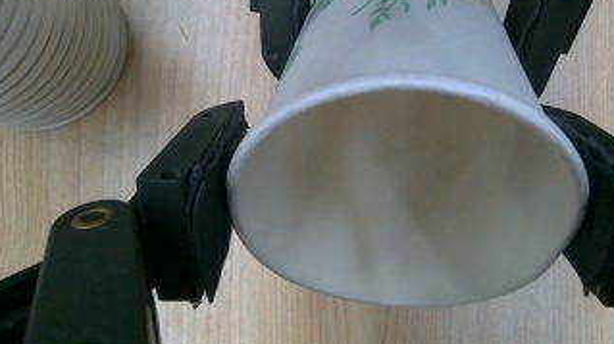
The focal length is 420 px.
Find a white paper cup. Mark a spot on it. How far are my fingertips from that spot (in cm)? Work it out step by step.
Where the fingertips would meet: at (377, 132), depth ≈ 11.2 cm
White paper cup: at (378, 210), depth ≈ 9.2 cm
Forward = object depth − fingertip depth = 9.2 − 11.2 = -2.0 cm
Right of the fingertips ≈ -0.2 cm
Down from the fingertips ≈ 1.7 cm
Total distance = √(forward² + right² + down²) = √((-2.0)² + (-0.2)² + 1.7²) = 2.6 cm
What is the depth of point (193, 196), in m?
0.07
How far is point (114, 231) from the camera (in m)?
0.06
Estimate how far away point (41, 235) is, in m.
0.17
